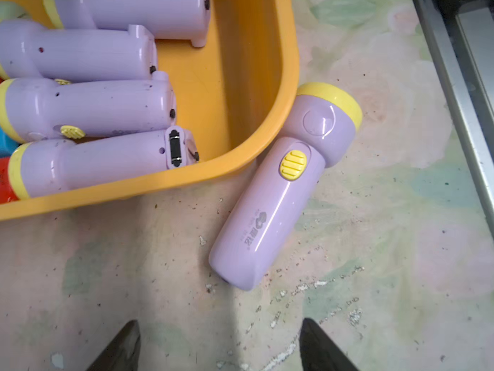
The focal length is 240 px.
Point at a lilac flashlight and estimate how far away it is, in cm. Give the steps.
Position in the image: (316, 135)
Edges: (232, 284), (339, 89)
Size in pixels = sqrt((339 - 232)**2 + (284 - 89)**2) = 222 px
Physical size ~ 11.9 cm
Depth = focal length * physical size / size in pixels = 240 * 11.9 / 222 = 12.9 cm
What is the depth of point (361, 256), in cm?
15.6
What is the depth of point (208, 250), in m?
0.170
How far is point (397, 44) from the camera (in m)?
0.177
